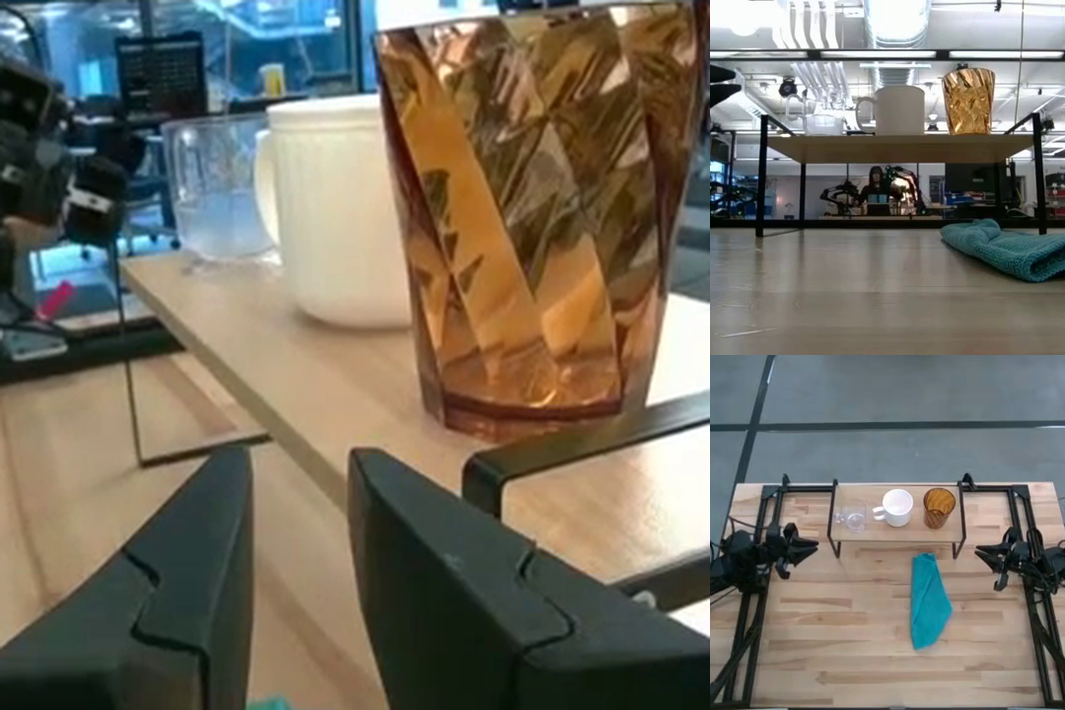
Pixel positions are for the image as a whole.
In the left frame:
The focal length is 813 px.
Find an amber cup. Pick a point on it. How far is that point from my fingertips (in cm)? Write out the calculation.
Where the fingertips would meet: at (320, 485), depth ≈ 10.9 cm
Amber cup: at (540, 212), depth ≈ 20.1 cm
Ahead = object depth - fingertip depth = 20.1 - 10.9 = 9.2 cm
Right of the fingertips ≈ 6.4 cm
Down from the fingertips ≈ -5.2 cm
Total distance = √(ahead² + right² + down²) = √(9.2² + 6.4² + (-5.2)²) = 12.4 cm
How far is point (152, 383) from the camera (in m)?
0.714
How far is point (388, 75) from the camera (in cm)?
21.0
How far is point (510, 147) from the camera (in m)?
0.196
